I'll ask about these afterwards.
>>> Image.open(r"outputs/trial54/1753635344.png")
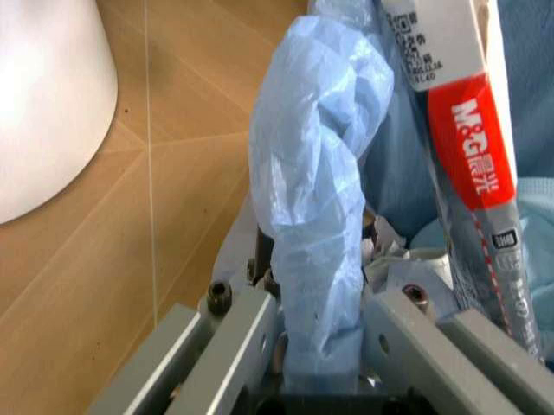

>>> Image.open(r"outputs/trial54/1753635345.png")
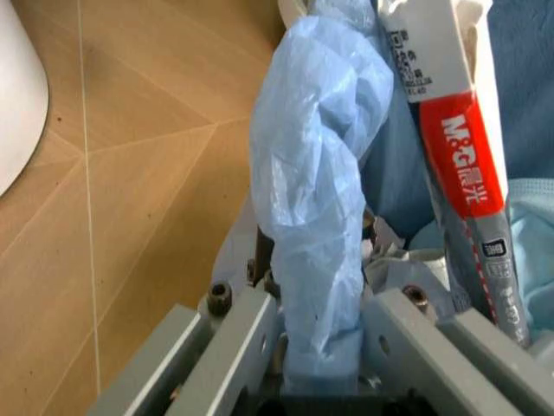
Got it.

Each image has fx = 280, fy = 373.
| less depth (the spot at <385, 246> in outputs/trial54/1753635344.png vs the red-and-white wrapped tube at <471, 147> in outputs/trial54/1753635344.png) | the red-and-white wrapped tube at <471, 147> in outputs/trial54/1753635344.png |
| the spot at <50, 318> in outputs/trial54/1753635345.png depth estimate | 13 in |
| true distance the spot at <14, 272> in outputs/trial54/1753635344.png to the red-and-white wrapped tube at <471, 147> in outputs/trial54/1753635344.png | 19 in |
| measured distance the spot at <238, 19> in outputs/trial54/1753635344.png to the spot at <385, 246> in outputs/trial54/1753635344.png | 20 in |
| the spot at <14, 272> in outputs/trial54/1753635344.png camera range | 14 in |
